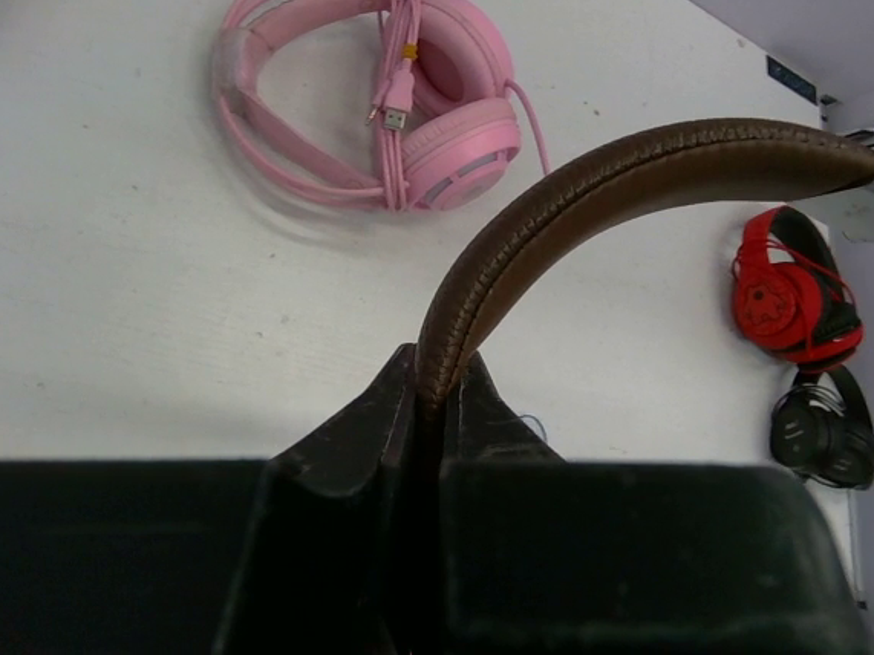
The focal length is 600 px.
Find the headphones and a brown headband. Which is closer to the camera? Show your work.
Headphones: at (446, 61), depth ~ 43.1 cm
Brown headband: at (704, 161), depth ~ 11.4 cm
Depths: 11.4 < 43.1
Closer: brown headband
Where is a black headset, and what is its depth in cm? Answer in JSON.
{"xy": [822, 436], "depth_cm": 58.2}
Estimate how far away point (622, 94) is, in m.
0.63
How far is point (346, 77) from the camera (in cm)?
47.2
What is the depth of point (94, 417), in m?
0.35
